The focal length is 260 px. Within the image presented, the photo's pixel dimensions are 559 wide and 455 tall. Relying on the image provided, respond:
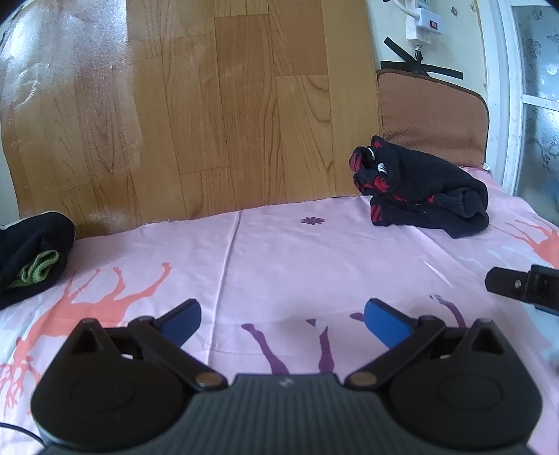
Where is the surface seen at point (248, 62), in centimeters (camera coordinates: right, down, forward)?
(-5.5, -27.8, 33.3)

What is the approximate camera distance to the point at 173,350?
0.236 ft

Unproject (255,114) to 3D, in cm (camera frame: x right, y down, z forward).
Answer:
(-4.5, -20.1, 37.5)

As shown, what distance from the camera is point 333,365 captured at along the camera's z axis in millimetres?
155

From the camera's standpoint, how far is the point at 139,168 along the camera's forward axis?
37.9 cm

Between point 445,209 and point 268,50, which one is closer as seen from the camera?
point 445,209

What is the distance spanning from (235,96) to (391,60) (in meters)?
0.287

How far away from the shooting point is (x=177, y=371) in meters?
0.062

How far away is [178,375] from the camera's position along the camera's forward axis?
6.2 centimetres

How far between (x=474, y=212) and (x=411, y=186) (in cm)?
9.1

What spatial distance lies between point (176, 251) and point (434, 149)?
0.494 metres

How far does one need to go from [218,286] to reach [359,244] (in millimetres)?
160

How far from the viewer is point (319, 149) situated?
414mm

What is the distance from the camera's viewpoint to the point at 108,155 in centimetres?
35.5

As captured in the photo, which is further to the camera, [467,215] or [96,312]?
[467,215]

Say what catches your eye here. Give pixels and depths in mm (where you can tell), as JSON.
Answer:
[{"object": "pink deer-print sheet", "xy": [279, 252], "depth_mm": 291}, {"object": "power adapter", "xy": [424, 25]}, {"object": "wooden board", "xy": [209, 104], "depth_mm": 354}]

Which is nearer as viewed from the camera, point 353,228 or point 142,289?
point 142,289

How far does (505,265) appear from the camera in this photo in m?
0.220
